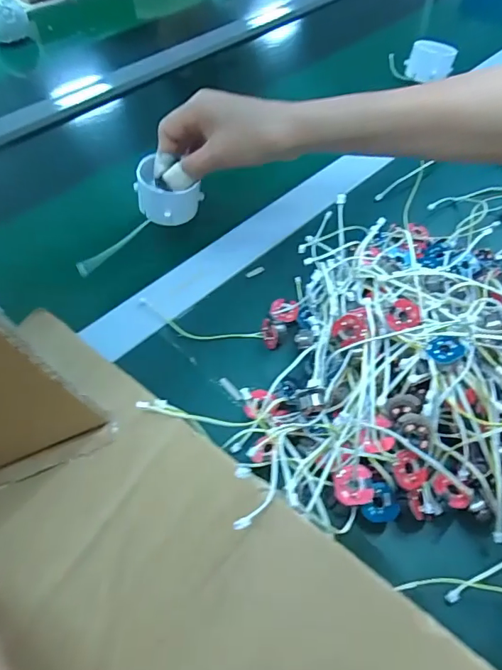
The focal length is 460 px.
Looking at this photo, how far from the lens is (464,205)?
40.7cm

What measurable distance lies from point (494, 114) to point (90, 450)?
319 mm

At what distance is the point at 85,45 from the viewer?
824mm

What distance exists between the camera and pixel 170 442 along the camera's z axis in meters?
0.233

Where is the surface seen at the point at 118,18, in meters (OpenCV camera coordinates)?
(-0.252, -0.600, 0.816)

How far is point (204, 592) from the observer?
0.198 m

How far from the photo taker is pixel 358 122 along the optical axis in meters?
0.306

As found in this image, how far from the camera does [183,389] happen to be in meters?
0.314

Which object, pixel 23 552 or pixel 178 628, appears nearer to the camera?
pixel 178 628

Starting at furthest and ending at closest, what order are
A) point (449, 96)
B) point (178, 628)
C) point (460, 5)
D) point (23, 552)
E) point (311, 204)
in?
point (460, 5) > point (311, 204) > point (449, 96) > point (23, 552) > point (178, 628)

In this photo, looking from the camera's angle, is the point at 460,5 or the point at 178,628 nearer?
the point at 178,628

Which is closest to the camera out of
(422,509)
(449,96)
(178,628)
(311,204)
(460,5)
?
(178,628)

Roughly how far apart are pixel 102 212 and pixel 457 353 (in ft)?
1.132

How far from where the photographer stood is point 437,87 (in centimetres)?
29.4

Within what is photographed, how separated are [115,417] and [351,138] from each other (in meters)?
0.241

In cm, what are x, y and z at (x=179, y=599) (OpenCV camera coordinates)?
(-2.9, 10.8, 20.0)

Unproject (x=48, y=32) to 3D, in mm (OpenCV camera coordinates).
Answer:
(-360, -538, 766)

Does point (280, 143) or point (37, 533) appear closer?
point (37, 533)

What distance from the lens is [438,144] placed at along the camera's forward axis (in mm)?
306

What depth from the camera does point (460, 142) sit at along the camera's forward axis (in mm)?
302

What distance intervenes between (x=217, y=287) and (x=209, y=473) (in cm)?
17.1

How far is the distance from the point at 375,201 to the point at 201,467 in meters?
0.301

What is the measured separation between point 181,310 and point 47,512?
0.525 ft
